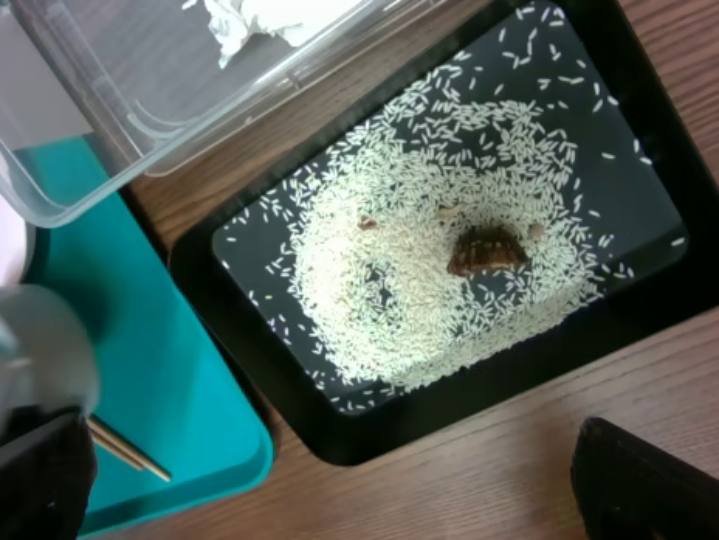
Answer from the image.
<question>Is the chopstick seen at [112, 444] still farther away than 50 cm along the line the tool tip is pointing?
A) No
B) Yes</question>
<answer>A) No</answer>
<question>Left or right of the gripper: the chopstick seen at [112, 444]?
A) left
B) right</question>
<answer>A) left</answer>
